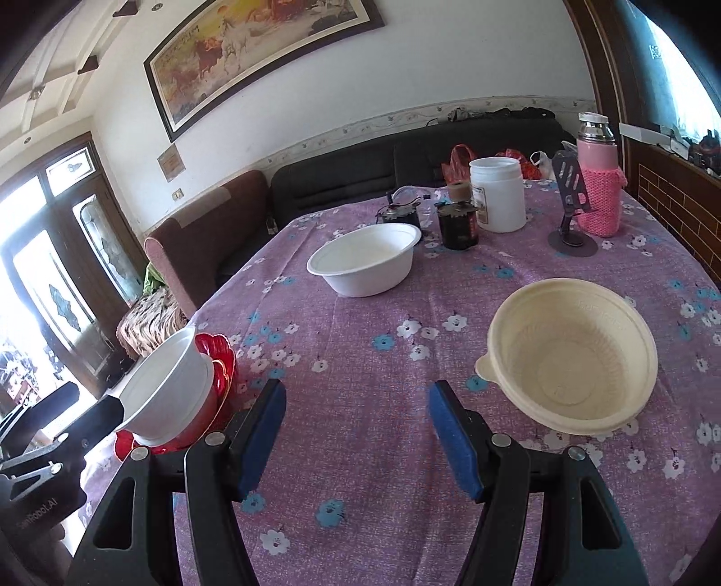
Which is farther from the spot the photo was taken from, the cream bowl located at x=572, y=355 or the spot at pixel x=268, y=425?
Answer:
the cream bowl located at x=572, y=355
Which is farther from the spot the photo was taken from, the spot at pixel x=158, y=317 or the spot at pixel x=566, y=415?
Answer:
the spot at pixel x=158, y=317
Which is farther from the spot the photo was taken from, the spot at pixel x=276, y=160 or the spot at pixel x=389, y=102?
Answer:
the spot at pixel x=276, y=160
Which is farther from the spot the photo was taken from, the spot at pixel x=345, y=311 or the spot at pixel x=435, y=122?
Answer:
the spot at pixel x=435, y=122
